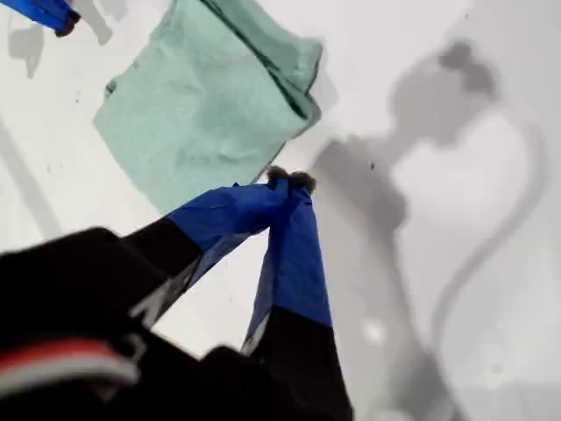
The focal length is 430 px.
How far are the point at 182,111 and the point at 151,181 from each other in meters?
0.067

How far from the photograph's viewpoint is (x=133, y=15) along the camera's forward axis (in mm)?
362

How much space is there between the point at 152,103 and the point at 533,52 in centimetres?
27.2

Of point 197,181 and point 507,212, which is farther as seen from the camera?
point 197,181

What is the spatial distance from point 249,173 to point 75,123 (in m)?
0.201

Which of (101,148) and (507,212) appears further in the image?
(101,148)

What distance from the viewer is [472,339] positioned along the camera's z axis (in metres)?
0.252

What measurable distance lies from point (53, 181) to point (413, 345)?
36.8cm

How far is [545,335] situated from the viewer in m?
0.230

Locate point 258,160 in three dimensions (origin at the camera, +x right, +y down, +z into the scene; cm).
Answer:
(-1.4, -3.6, 31.0)

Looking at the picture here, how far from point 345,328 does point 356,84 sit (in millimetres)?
161

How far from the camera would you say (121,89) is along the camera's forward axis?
374 millimetres

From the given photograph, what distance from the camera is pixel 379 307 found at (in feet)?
0.916

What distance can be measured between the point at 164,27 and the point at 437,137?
222mm

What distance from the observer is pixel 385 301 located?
0.276m

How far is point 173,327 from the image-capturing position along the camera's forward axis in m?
0.368

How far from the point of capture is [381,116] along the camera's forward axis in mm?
267

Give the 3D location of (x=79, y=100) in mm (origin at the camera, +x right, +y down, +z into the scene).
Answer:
(-185, -102, 403)

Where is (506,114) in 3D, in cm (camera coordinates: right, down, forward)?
(12.3, -5.2, 23.4)

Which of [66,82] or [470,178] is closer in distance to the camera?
[470,178]

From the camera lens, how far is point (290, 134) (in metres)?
0.294
